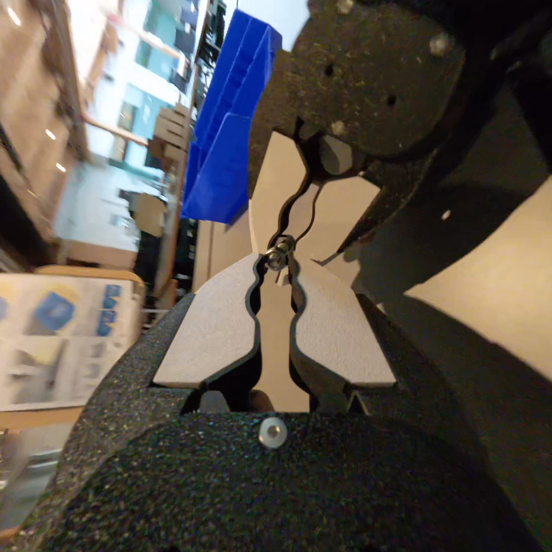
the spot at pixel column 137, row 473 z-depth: 44 mm
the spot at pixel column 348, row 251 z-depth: 219 mm
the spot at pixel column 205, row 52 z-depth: 3484 mm
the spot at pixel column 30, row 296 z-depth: 529 mm
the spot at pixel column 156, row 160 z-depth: 2686 mm
